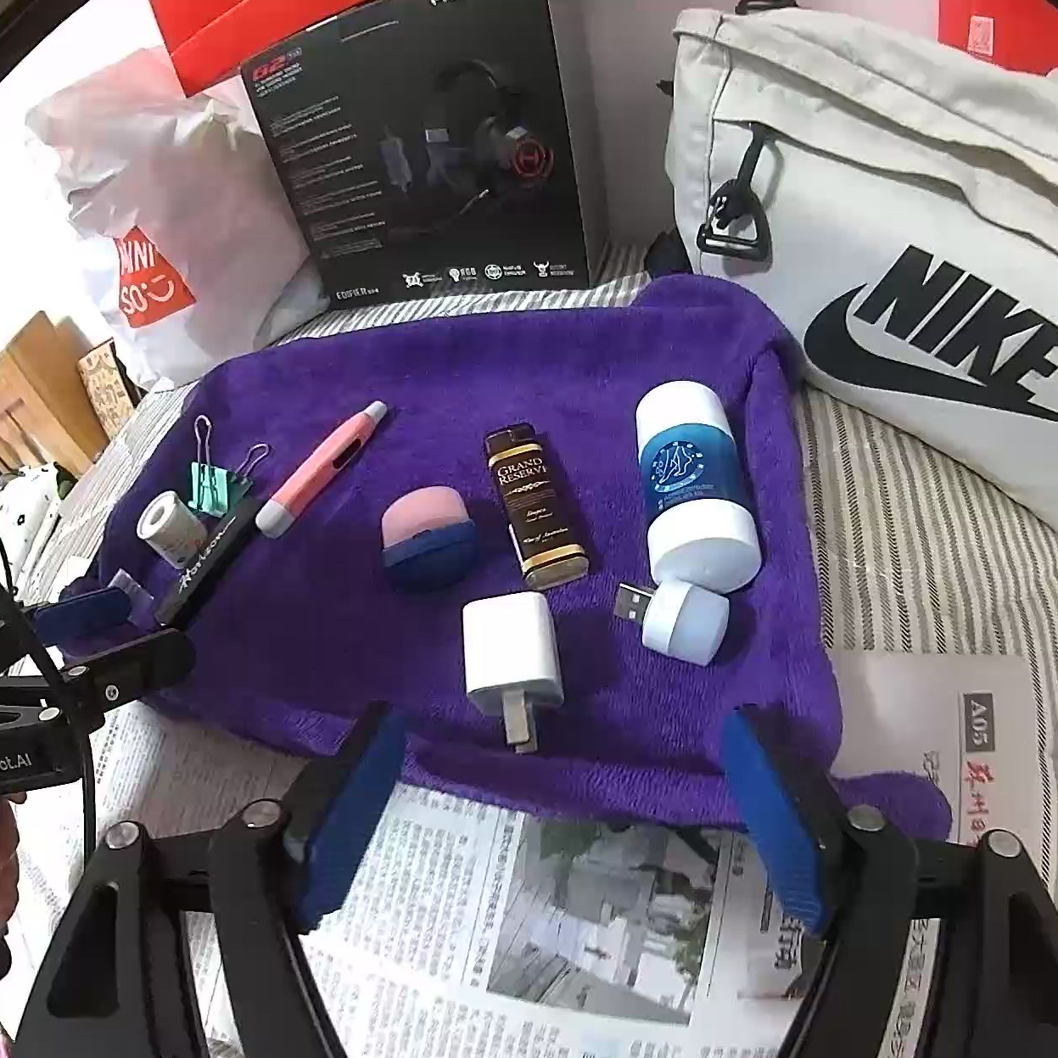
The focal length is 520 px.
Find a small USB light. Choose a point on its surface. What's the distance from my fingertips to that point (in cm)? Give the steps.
Where the fingertips would meet: at (569, 718), depth ~ 12.9 cm
Small USB light: at (682, 621), depth ~ 14.9 cm
Forward = object depth - fingertip depth = 14.9 - 12.9 = 2.0 cm
Right of the fingertips ~ 3.3 cm
Down from the fingertips ~ -2.3 cm
Total distance = sqrt(forward**2 + right**2 + down**2) = sqrt(2.0**2 + 3.3**2 + (-2.3)**2) = 4.5 cm
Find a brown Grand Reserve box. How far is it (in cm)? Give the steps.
Position in the image: (538, 506)
Edge pixels: (505, 515), (560, 497)
Span in pixels = sqrt((560 - 505)**2 + (515 - 497)**2) = 58 px
Actual span ~ 2.1 cm
Distance from the camera = focal length * actual span / span in pixels = 520 * 2.1 / 58 = 18.8 cm
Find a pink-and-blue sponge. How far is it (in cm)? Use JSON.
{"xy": [428, 540], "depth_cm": 18.1}
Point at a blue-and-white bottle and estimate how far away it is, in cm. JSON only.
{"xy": [695, 489], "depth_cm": 15.5}
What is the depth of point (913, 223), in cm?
13.4
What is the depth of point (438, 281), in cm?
32.3
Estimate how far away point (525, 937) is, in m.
0.127
